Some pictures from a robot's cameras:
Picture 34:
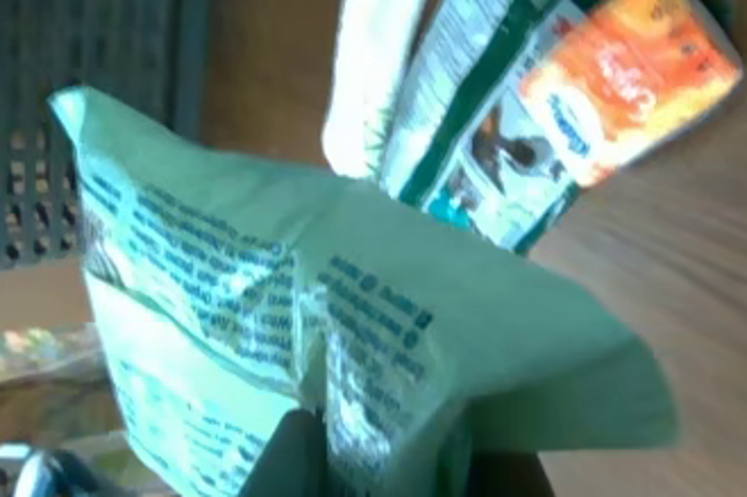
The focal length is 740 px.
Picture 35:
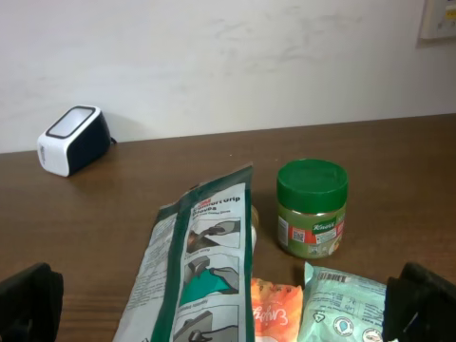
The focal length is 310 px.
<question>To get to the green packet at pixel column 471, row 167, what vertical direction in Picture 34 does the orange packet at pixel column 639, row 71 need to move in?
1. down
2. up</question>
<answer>1.</answer>
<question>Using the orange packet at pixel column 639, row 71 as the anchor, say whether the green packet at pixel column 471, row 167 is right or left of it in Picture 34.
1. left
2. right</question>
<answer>1.</answer>
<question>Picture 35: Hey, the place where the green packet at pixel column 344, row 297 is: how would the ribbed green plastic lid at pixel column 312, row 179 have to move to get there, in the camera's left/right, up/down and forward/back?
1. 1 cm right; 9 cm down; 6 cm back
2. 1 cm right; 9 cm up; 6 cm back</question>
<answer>1.</answer>
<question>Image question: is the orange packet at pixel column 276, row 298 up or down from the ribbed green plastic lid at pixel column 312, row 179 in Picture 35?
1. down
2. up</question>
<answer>1.</answer>
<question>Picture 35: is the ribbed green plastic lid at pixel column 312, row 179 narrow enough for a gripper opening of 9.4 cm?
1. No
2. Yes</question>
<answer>2.</answer>
